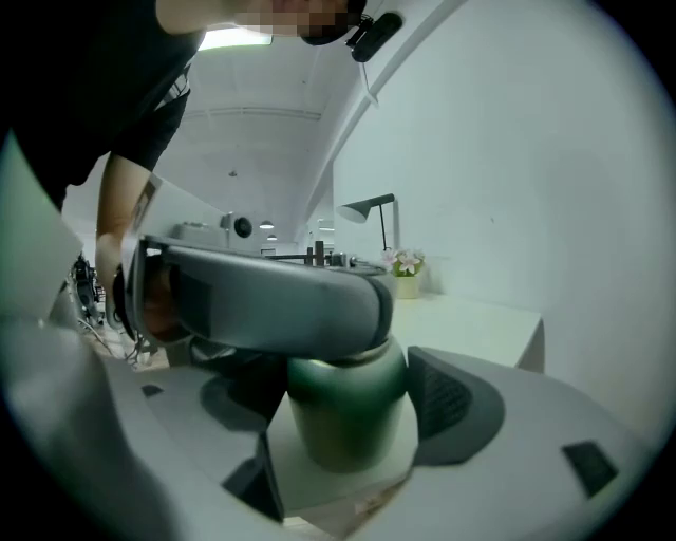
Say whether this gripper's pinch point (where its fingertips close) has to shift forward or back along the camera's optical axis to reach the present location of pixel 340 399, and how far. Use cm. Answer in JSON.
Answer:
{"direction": "back", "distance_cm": 4.6}

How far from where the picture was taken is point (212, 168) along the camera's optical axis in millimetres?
3032

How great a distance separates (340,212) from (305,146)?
384.1 centimetres

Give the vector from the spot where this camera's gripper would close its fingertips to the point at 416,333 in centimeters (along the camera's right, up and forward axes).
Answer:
(15.4, -7.5, 17.8)

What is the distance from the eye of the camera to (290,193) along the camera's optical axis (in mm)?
4864

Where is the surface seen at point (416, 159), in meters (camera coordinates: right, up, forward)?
(0.348, 0.511, 0.617)

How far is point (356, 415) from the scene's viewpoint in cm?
5.8

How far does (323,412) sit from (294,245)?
6.05 m

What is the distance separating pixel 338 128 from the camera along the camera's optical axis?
4.914ft

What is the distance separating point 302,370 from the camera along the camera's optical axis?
66 millimetres

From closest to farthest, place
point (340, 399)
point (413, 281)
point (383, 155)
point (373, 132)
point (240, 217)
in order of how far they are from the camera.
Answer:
point (340, 399) < point (240, 217) < point (413, 281) < point (383, 155) < point (373, 132)

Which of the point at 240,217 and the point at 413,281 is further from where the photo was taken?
the point at 413,281

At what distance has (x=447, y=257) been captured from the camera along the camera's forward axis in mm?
531

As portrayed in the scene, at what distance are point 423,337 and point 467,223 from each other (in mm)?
430

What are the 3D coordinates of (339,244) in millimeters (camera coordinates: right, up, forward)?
(-26, 254, 1671)

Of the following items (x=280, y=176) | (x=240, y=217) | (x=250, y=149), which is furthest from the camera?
(x=280, y=176)

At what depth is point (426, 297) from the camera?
0.53m

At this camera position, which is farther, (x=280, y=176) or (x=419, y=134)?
(x=280, y=176)

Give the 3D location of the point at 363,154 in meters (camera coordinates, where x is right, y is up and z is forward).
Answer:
(0.171, 0.894, 1.089)

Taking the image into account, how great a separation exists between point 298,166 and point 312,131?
1.26 metres

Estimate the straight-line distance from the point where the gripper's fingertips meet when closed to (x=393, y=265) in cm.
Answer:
45.4

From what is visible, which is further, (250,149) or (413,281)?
(250,149)

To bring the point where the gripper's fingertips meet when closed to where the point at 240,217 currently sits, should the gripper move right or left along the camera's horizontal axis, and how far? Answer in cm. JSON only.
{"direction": "left", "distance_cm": 7.5}

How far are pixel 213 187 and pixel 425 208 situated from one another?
215.62 inches

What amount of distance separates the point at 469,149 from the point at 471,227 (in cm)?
27.9

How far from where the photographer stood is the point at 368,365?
0.07 meters

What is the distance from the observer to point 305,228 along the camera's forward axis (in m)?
5.19
